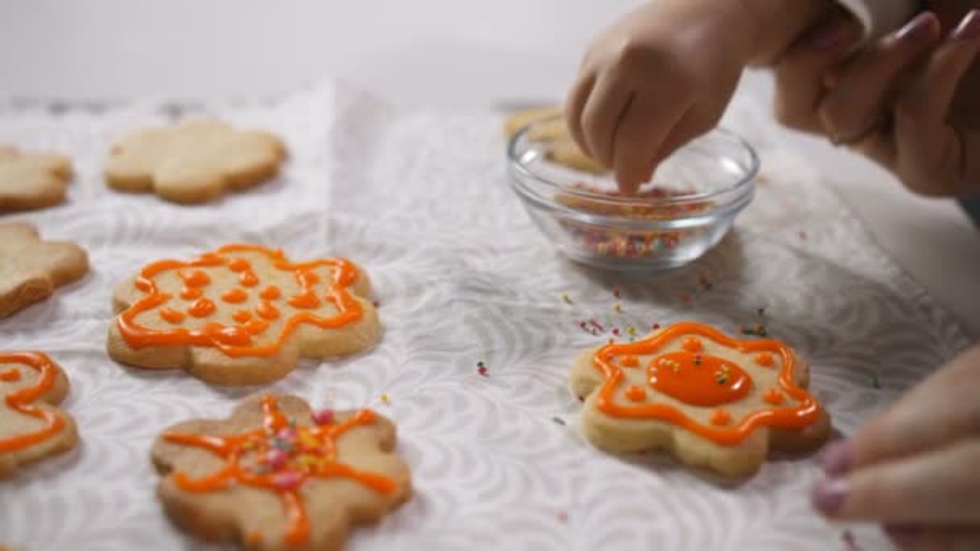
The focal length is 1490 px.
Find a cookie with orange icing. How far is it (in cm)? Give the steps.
Location: (240, 313)
Edge pixels: (112, 326), (373, 306)
Size in pixels = √((373 - 112)² + (326 - 306)²) = 262 px
Real size ≈ 8.3 cm
Distance = focal length · real size / size in pixels = 1490 · 8.3 / 262 = 47.2 cm
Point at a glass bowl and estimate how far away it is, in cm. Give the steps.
Location: (643, 215)
Edge pixels: (514, 189), (747, 205)
Size in pixels = √((747 - 514)² + (205 - 189)²) = 234 px
Real size ≈ 8.0 cm
Distance = focal length · real size / size in pixels = 1490 · 8.0 / 234 = 50.9 cm
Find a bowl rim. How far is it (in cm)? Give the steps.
Location: (643, 202)
Edge pixels: (511, 169), (756, 176)
Size in pixels = √((756 - 511)² + (176 - 169)²) = 245 px
Real size ≈ 8.4 cm
Distance = focal length · real size / size in pixels = 1490 · 8.4 / 245 = 51.1 cm
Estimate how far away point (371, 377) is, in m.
0.46
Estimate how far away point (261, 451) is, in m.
0.42
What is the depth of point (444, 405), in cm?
44.8
